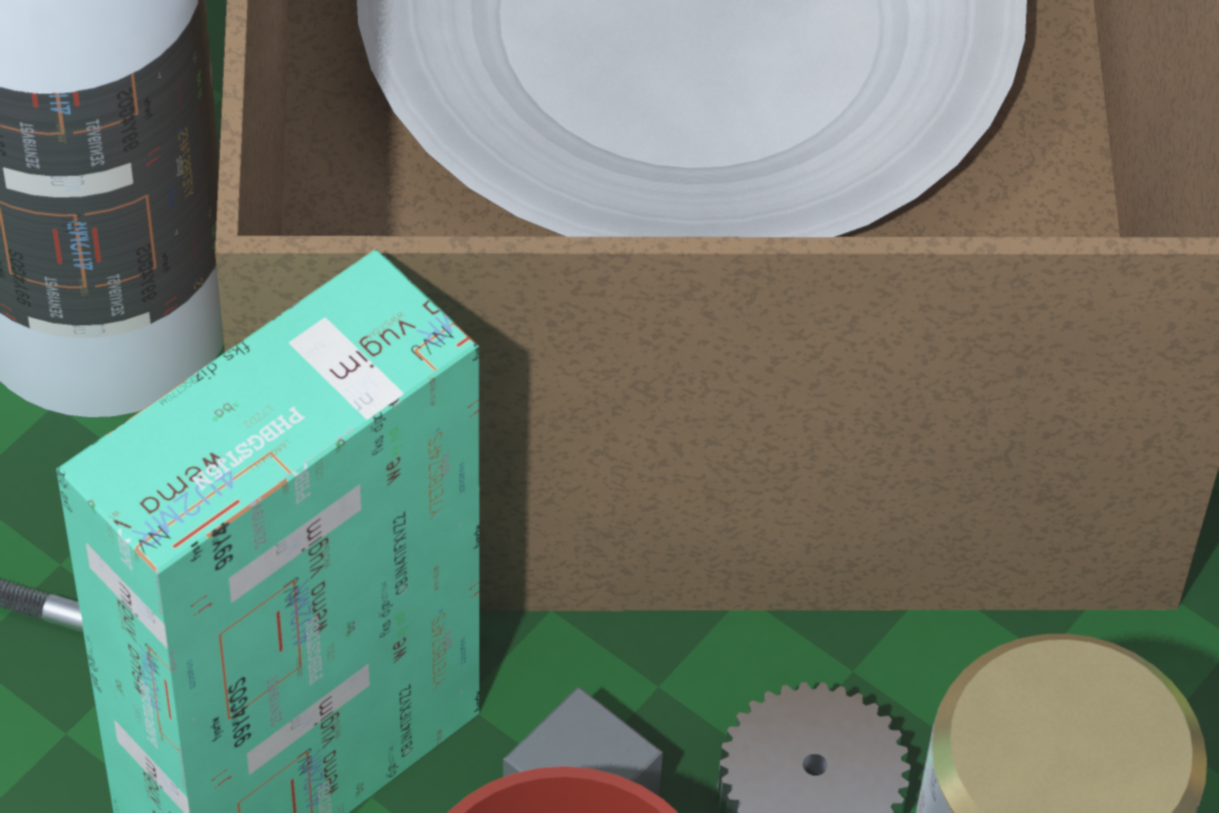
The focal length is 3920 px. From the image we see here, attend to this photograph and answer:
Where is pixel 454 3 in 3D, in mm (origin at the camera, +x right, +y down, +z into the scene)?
(-47, -123, 1200)

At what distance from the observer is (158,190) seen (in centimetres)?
105.3

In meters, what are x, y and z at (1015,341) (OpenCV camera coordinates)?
(0.102, -0.016, 0.989)

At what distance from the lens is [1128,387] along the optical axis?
1.008 meters

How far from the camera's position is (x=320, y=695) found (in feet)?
3.266

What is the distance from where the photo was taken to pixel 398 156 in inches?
46.41

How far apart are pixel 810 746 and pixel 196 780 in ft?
0.569

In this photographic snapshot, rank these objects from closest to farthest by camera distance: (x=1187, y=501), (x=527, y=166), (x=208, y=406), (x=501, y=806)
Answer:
(x=208, y=406), (x=501, y=806), (x=1187, y=501), (x=527, y=166)

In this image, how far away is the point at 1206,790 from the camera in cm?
107.0

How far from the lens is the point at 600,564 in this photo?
107.5 centimetres

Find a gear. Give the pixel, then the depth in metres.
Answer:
[812,756], 1.051 metres

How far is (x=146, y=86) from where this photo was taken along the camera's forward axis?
3.329 feet

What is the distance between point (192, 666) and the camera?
3.065 ft

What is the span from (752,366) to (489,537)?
0.106 m

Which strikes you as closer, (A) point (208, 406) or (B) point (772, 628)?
(A) point (208, 406)

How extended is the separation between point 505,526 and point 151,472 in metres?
0.173

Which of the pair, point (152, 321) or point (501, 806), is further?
point (152, 321)

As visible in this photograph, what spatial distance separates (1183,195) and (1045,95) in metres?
0.142
